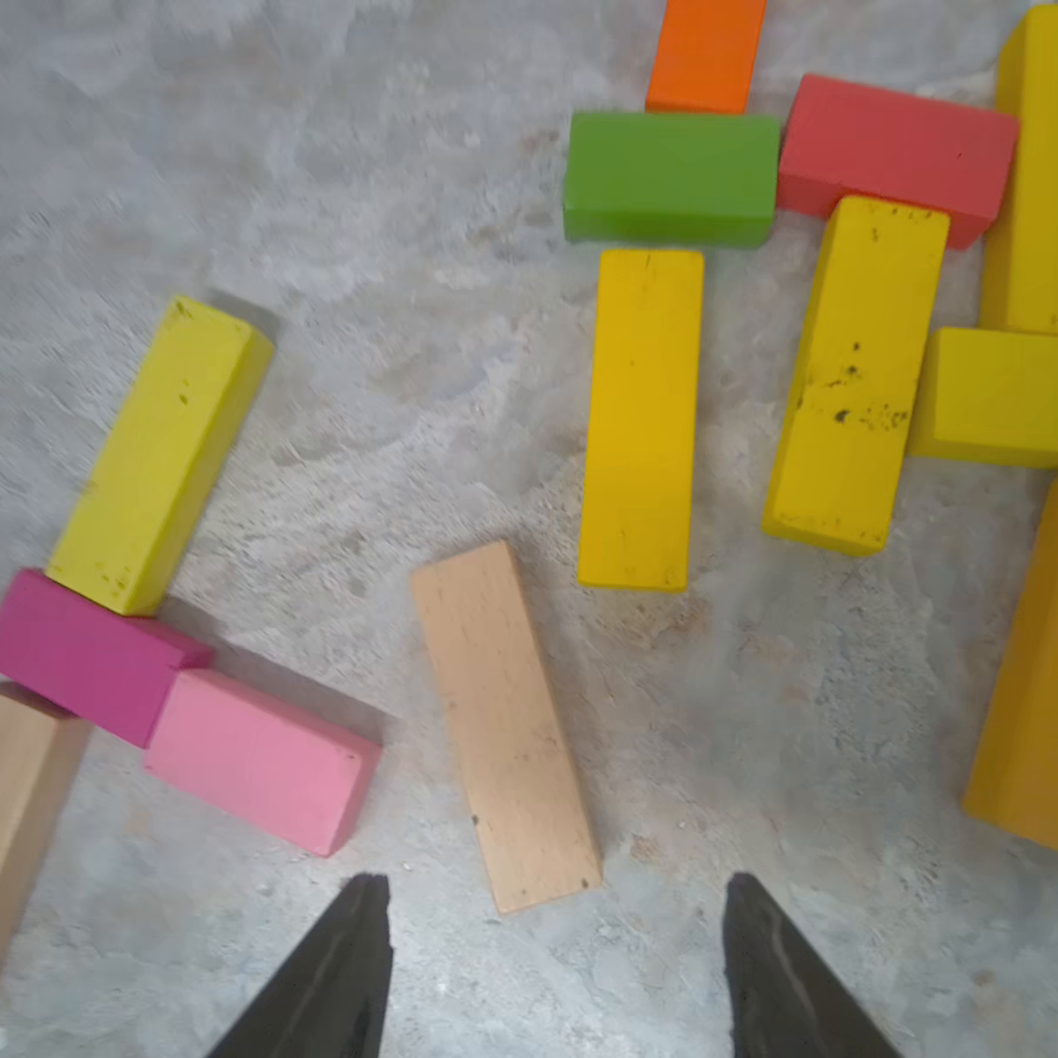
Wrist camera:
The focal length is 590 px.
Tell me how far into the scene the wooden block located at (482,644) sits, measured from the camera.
16.6cm.
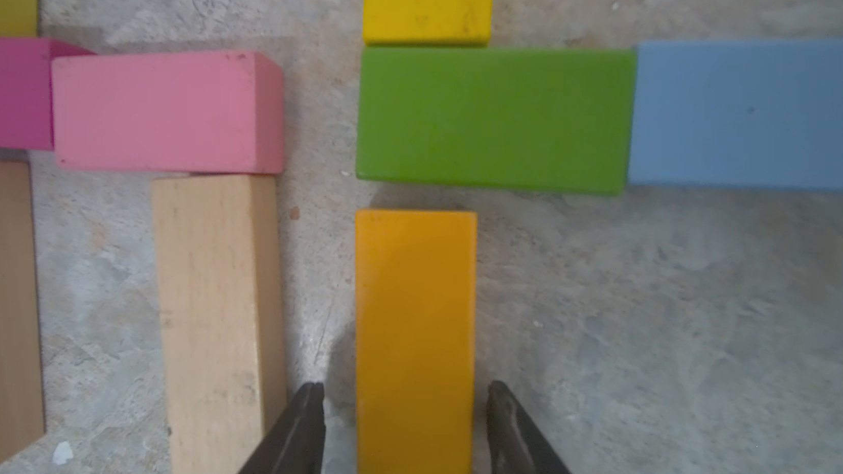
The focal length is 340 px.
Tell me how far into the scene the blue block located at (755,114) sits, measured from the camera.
7.2cm.
